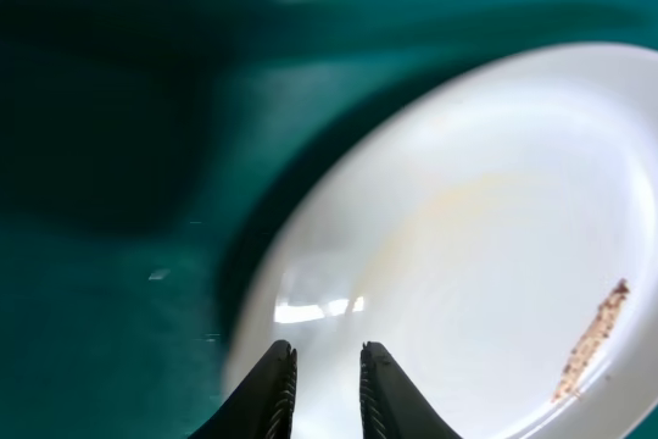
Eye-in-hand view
Q1. how much do i slide the jaws over and up or down so they're lined up on the plate at (509, 245)
I need it in millimeters.
A1. right: 65, up: 3

Q2. Would the hand remain short of the plate at (509, 245) following a 80 mm forward move along its axis?
A2. No.

